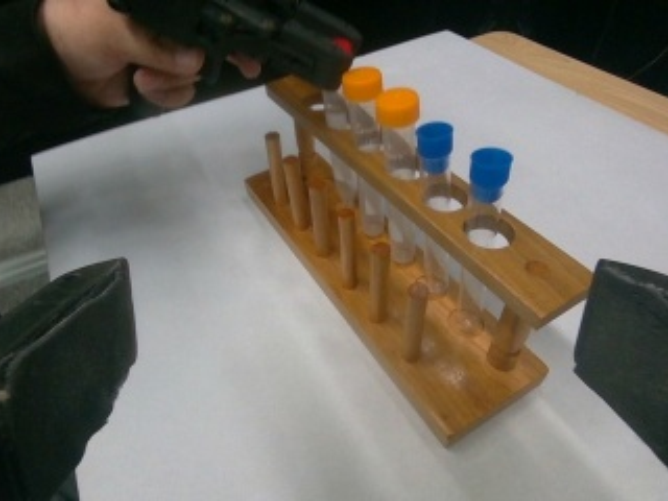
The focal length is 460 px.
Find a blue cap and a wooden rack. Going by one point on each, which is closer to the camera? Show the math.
Blue cap: pixel (491, 159), depth ~ 18.4 cm
Wooden rack: pixel (460, 374), depth ~ 23.4 cm
Comparison: 18.4 < 23.4
Closer: blue cap
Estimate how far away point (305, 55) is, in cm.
23.4
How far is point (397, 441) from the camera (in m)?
0.23
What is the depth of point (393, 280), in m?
0.28
